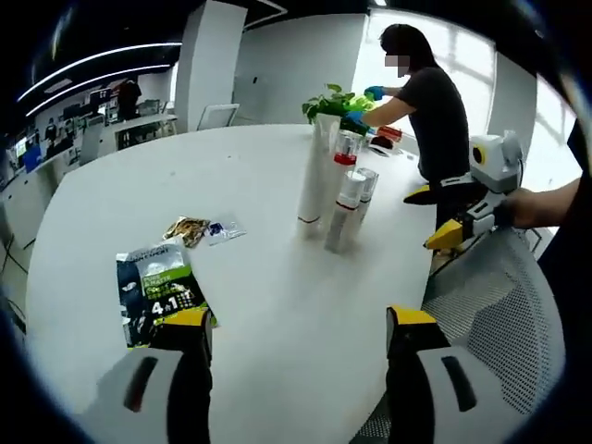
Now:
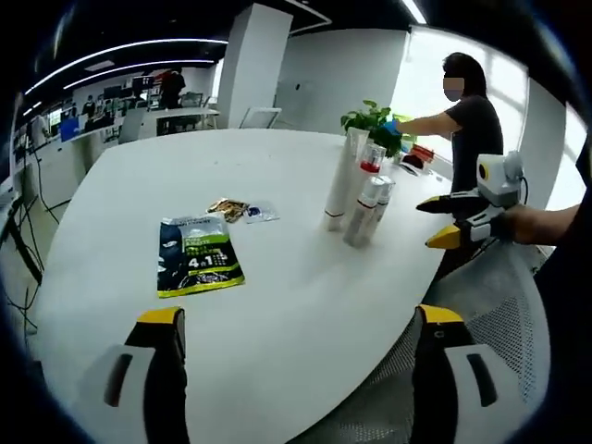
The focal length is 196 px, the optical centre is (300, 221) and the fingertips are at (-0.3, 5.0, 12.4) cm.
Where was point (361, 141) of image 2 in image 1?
[333, 130]
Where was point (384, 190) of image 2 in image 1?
[366, 185]
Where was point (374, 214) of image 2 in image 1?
[356, 214]
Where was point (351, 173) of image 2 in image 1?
[325, 169]
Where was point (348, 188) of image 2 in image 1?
[322, 187]
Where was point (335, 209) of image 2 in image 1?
[310, 214]
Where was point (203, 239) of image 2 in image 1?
[163, 276]
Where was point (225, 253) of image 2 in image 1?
[190, 290]
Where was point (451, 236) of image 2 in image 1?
[453, 233]
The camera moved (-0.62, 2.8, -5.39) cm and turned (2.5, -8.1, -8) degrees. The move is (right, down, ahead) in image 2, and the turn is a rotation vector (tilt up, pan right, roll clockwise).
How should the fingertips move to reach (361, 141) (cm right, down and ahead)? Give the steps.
Match in image 1: (333, 130)
Lens distortion: too large to triangulate
Estimated depth ≈ 28.7 cm
Right of the camera ≈ 9.8 cm
Down from the camera ≈ -12.8 cm
From the fingertips = (right, down, depth) - fingertips = (9.8, -12.8, 28.7) - (-0.3, 5.0, 12.4) = (10.1, -17.8, 16.3) cm
Would the fingertips close on that exact spot? no
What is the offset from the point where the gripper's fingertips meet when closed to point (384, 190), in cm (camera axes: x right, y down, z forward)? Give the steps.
Match in image 1: (366, 185)
Lens distortion: too large to triangulate
Estimated depth ≈ 30.2 cm
Right of the camera ≈ 13.9 cm
Down from the camera ≈ -5.2 cm
From the fingertips = (right, down, depth) - fingertips = (13.9, -5.2, 30.2) - (-0.3, 5.0, 12.4) = (14.2, -10.2, 17.8) cm
Would the fingertips close on that exact spot? no
